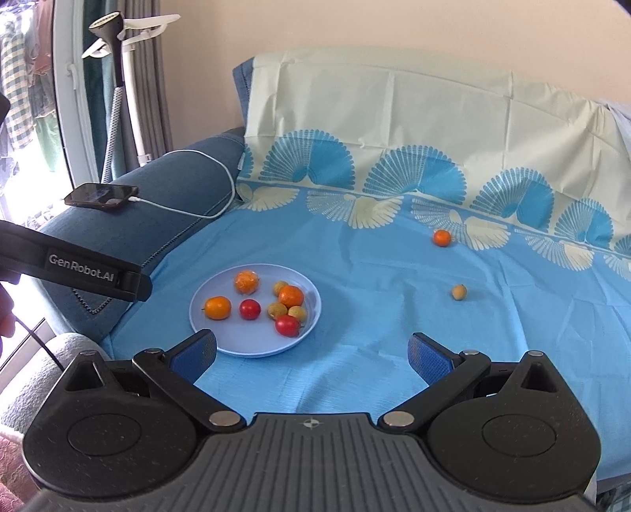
Looking at this photo, what's the depth of the small tan round fruit at pixel (458, 292)? A rough figure will do.
=> 46 centimetres
Any idea how far the small tan round fruit at pixel (458, 292) is from the light-blue patterned bedsheet at pixel (375, 374)? A rough figure will do.
=> 22 centimetres
Between the small orange mandarin-like fruit at pixel (442, 237) and the spot at pixel (327, 204), which is further from where the shot was taken?
=> The spot at pixel (327, 204)
How far back from the lens is the light-blue patterned bedsheet at pixel (375, 374)? A rough figure will do.
=> 35 centimetres
The spot at pixel (216, 186) — depth? A rough figure will do.
=> 68 centimetres
The spot at pixel (114, 306) vs the spot at pixel (344, 254): is the first one nearer the camera?
=> Yes
